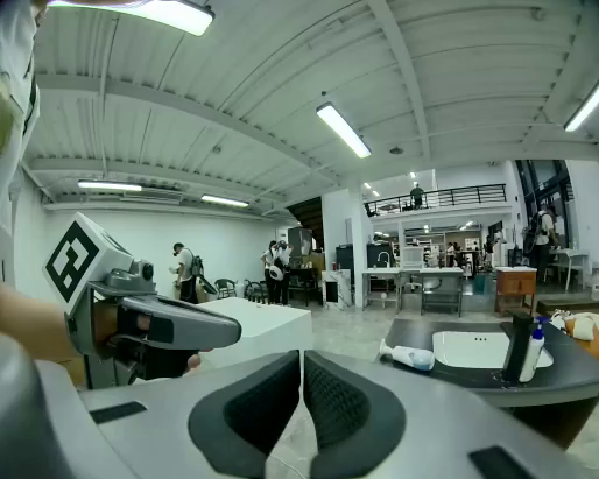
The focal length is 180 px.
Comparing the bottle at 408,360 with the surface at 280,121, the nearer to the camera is the bottle at 408,360.
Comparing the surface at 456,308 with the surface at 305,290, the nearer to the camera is the surface at 456,308.
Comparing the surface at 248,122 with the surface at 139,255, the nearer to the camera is the surface at 248,122.
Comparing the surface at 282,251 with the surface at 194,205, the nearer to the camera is the surface at 282,251.
